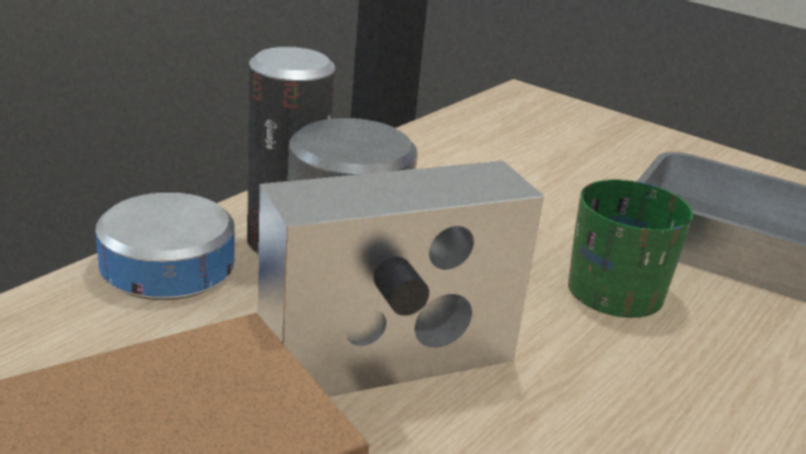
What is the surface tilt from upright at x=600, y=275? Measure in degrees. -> Roughly 4 degrees
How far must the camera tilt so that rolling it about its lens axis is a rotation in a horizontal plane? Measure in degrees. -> Roughly 62 degrees
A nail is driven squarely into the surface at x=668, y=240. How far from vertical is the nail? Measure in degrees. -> Roughly 88 degrees
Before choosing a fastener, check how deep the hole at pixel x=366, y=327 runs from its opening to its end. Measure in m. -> Roughly 0.005 metres
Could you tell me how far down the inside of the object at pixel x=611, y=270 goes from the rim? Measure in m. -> Roughly 0.064 metres
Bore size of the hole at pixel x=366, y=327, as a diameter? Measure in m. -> Roughly 0.023 metres
